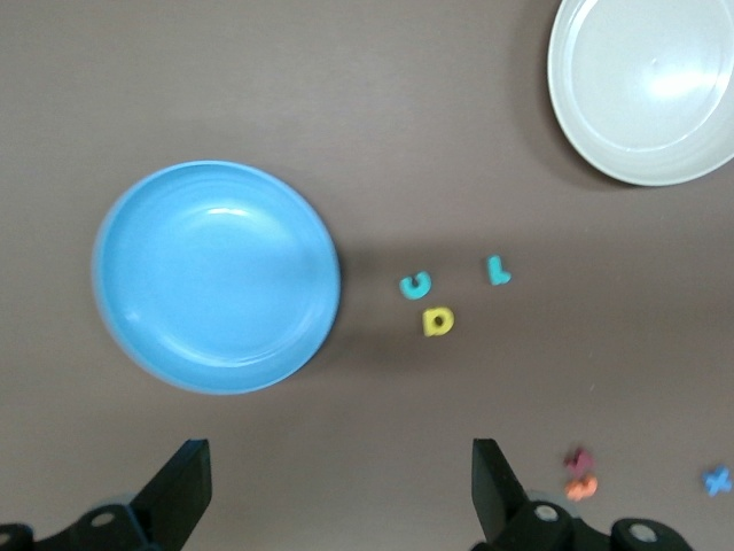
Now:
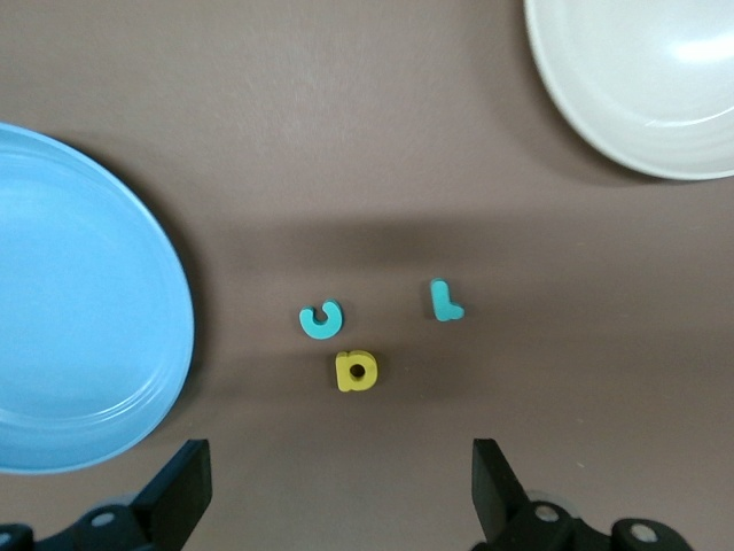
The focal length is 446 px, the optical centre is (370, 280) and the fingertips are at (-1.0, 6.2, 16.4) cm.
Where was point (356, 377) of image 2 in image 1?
[437, 325]
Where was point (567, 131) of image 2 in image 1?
[576, 155]
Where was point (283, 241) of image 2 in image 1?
[393, 233]
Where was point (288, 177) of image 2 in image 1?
[396, 190]
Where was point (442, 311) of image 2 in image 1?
[495, 278]
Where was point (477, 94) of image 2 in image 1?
[516, 134]
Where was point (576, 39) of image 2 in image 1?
[578, 98]
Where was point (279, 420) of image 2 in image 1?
[383, 359]
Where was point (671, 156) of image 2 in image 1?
[643, 171]
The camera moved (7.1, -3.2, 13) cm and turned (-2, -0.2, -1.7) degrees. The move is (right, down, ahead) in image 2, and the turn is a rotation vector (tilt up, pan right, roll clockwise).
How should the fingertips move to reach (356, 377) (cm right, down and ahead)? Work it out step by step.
Match in image 1: (437, 325)
Lens distortion: small
Corrected for the turn = (437, 325) rotated by (2, 0.2, 1.7) degrees = (437, 311)
Disparity in x = 437 - 356 = 81 px
Pixels from centre = 437 - 370 = 67 px
Depth = (focal length · move right - pixels from centre · move ahead) / disparity = (446 · 7.1 - 67 · 13) / 81 = (3166.6 - 871) / 81 = 2295.6 / 81 = 28.3 cm
Right of the camera = (x - centre x) · depth / focal length = (356 - 370) · 28.3 / 446 = -0.9 cm
Down from the camera = (y - centre y) · depth / focal length = (377 - 280) · 28.3 / 446 = 6.2 cm
Offset = (right, down, depth) - fingertips = (-0.9, 6.2, 28.3) - (-1.0, 6.2, 16.4) = (0.1, 0.0, 11.9) cm
Would the fingertips close on that exact spot? no
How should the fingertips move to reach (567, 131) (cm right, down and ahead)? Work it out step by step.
Match in image 1: (576, 155)
Lens distortion: small, but the parallax is too slight for a reliable depth
Estimated depth ≈ 25.2 cm
Right of the camera = (x - centre x) · depth / focal length = (567 - 370) · 25.2 / 446 = 11.1 cm
Down from the camera = (y - centre y) · depth / focal length = (131 - 280) · 25.2 / 446 = -8.4 cm
Offset = (right, down, depth) - fingertips = (11.1, -8.4, 25.2) - (-1.0, 6.2, 16.4) = (12.1, -14.6, 8.8) cm
Would the fingertips close on that exact spot? no
